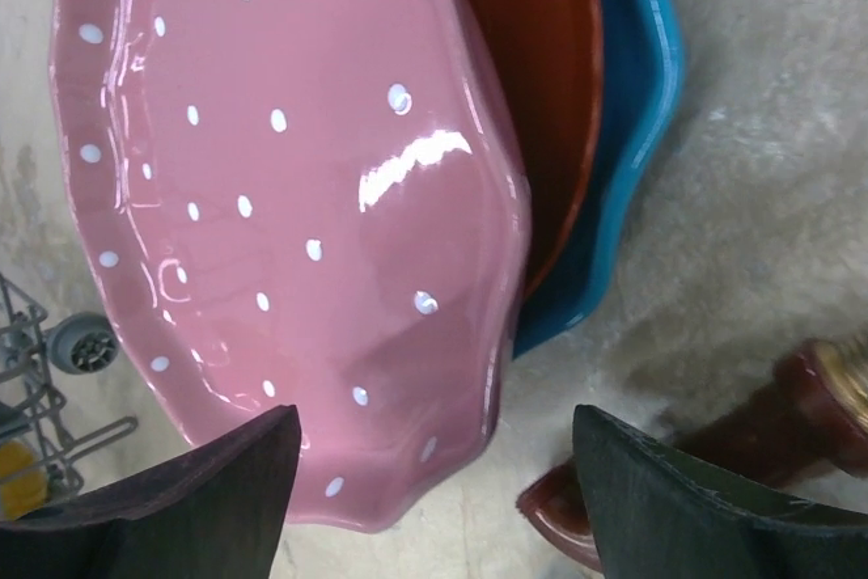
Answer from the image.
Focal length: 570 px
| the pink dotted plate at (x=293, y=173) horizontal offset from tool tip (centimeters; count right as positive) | -3.7 |
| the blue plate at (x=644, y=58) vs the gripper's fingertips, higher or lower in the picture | higher |
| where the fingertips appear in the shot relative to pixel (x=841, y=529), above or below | above |
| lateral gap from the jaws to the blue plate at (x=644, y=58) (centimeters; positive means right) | +4.2 |
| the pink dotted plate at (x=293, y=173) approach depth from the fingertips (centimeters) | 5.0 |
